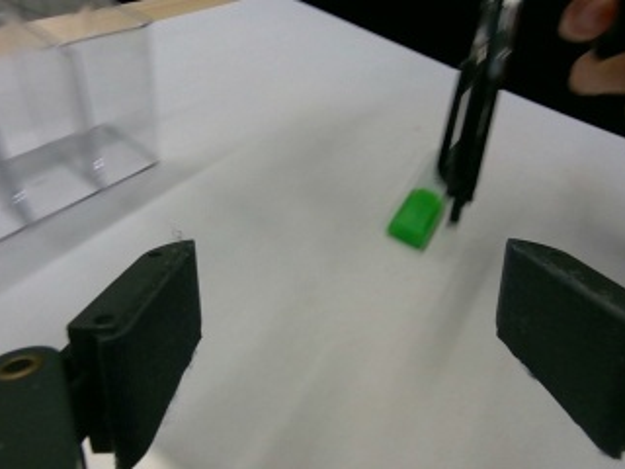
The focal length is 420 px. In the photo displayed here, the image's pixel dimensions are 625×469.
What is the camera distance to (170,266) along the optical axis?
8.5cm

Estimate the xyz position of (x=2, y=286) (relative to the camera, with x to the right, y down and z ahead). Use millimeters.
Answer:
(-140, 23, 190)

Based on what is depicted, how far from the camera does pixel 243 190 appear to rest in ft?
0.87

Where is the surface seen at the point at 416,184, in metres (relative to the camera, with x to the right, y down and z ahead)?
(0.075, -0.036, 0.303)

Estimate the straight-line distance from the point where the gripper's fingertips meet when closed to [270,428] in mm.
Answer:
94

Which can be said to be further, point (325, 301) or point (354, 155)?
point (354, 155)

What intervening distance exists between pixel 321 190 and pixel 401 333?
0.11 meters

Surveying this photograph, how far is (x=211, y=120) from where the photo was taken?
0.32m

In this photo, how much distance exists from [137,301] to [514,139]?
38.7cm

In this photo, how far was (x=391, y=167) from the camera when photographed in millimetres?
314

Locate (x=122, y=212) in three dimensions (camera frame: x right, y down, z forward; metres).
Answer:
(-0.106, -0.013, 0.235)

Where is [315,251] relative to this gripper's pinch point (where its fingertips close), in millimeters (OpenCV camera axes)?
(-9, 3, 128)

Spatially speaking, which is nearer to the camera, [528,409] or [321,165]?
[528,409]

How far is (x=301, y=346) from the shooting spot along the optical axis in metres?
0.20

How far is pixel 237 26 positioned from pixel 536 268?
0.45 m

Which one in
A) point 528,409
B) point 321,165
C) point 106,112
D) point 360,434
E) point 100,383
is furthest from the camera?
point 321,165

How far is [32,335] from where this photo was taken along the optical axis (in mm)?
177

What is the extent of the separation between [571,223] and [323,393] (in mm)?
234

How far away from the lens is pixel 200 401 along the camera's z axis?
6.70 inches

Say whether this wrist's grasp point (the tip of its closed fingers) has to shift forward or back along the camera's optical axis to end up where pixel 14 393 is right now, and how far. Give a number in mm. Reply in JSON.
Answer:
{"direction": "back", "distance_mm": 58}

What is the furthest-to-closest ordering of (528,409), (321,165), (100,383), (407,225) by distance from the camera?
1. (321,165)
2. (407,225)
3. (528,409)
4. (100,383)

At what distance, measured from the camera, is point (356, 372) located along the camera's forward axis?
7.56 inches

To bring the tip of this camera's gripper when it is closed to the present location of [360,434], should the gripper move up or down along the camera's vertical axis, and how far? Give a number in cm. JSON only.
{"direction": "down", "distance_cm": 7.5}

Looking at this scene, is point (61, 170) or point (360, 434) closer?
point (360, 434)

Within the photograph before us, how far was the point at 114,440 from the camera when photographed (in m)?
0.07

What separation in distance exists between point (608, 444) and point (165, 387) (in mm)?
79

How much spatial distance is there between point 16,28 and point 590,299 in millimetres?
241
